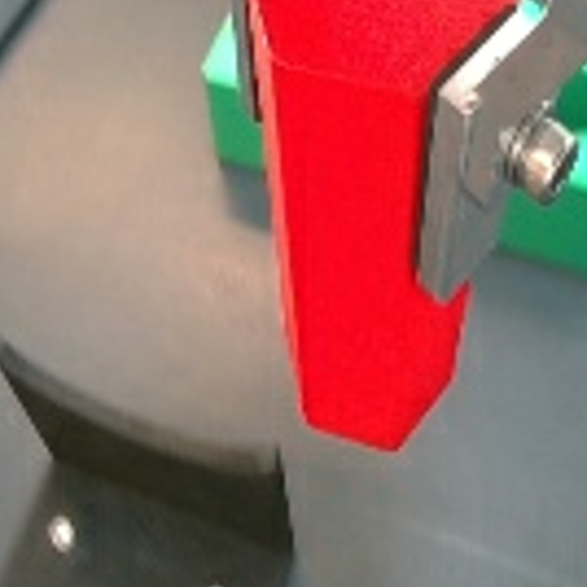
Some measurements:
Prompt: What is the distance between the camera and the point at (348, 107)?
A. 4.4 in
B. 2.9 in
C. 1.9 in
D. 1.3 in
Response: A.

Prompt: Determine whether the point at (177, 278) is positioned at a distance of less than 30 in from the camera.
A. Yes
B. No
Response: A.

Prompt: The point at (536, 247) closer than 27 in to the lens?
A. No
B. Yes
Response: B.

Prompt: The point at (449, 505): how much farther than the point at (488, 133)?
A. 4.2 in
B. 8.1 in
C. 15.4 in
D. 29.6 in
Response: B.

